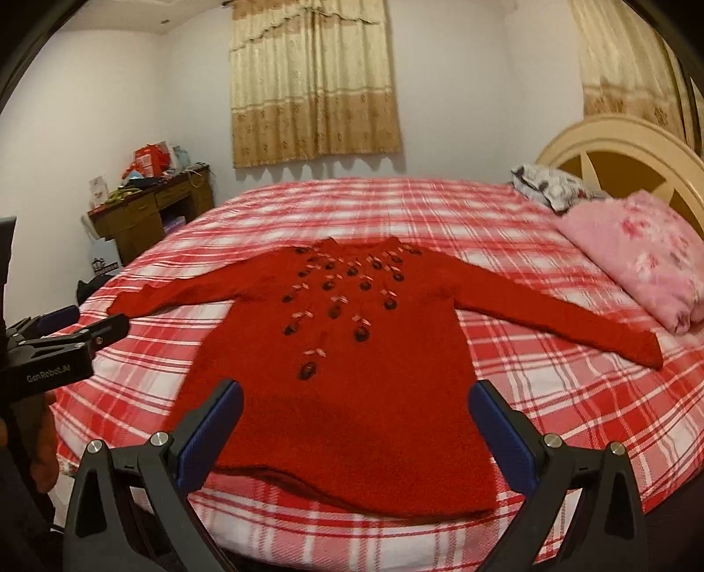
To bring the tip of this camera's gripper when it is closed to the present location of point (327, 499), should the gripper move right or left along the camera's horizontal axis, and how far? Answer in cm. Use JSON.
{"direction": "left", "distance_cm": 2.5}

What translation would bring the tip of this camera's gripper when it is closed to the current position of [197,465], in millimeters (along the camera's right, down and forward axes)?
(-53, 18, -62)

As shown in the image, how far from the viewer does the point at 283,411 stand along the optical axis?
0.848 ft

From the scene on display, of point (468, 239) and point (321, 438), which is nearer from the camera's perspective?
point (321, 438)

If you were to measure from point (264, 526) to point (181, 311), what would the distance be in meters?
0.406

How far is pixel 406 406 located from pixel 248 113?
2.567 meters

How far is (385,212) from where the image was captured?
802 mm

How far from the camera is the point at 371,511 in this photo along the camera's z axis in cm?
17.7

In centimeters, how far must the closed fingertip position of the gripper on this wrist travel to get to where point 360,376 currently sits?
16.9

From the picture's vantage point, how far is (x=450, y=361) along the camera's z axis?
0.297m

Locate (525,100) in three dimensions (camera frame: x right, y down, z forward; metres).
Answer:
(1.264, -1.505, 1.275)

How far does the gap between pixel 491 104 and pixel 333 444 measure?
2537 millimetres

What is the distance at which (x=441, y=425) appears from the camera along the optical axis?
0.231 meters

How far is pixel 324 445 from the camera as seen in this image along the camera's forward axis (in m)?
0.227

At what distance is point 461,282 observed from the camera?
1.446 feet

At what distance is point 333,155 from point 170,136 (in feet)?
6.025

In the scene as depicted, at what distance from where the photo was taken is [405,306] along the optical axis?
391mm

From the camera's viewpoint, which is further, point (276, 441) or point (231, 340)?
point (231, 340)

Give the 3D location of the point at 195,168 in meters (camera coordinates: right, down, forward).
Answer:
(-1.477, -1.248, 1.967)

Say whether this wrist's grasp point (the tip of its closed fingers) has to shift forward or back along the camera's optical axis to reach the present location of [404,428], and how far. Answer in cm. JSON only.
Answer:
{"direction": "forward", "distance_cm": 10.6}

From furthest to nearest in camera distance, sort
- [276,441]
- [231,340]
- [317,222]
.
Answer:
1. [317,222]
2. [231,340]
3. [276,441]

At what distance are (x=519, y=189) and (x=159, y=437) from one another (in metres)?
1.509

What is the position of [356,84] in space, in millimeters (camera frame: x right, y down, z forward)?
(9, -1752, 1651)

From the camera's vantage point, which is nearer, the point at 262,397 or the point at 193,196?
the point at 262,397

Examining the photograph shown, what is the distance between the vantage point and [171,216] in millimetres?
1916

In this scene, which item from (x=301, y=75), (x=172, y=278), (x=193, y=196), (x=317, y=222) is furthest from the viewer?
(x=193, y=196)

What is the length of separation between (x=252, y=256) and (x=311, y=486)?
518 mm
